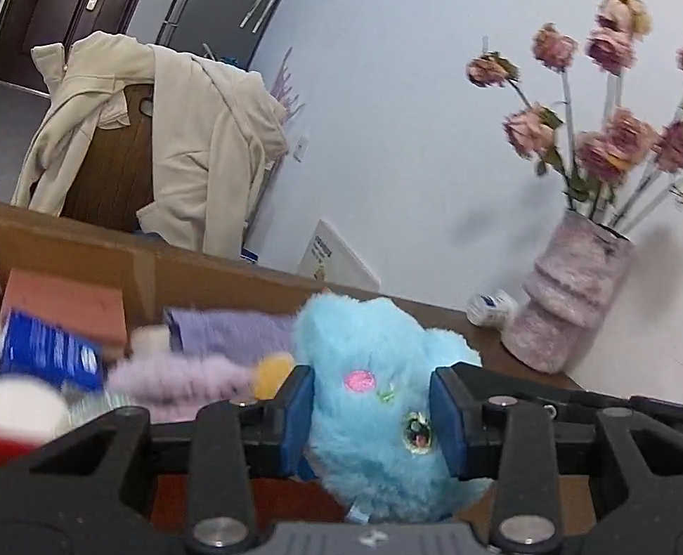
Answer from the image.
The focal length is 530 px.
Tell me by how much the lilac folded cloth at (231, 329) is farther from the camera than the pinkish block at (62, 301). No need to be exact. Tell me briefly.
6 cm, approximately.
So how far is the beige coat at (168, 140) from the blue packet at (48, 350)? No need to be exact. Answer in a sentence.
That's roughly 80 cm.
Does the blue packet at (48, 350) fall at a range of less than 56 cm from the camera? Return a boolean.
true
